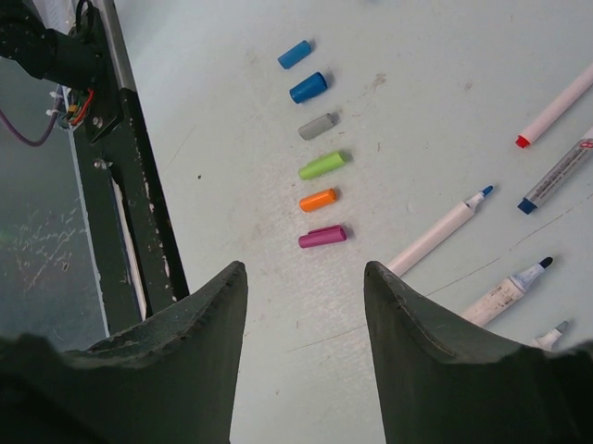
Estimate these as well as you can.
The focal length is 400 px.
(1) How much distance separates the camera from the surface at x=266, y=41 in cm? Roughly is fine. Reply in plain English.
Solution: From where the picture was taken, the surface at x=266, y=41 is about 40 cm away.
(2) How much distance separates the camera from the surface at x=146, y=63 in cm? Roughly is fine. Reply in plain English.
Solution: From where the picture was taken, the surface at x=146, y=63 is about 50 cm away.
(3) How much distance separates the camera from the surface at x=74, y=421 in cm? Roughly is fine. Reply in plain English.
Solution: From where the picture was taken, the surface at x=74, y=421 is about 5 cm away.
(4) How much distance separates the camera from the surface at x=553, y=44 in cm? Roughly is fine. Reply in plain English.
Solution: From where the picture was taken, the surface at x=553, y=44 is about 26 cm away.
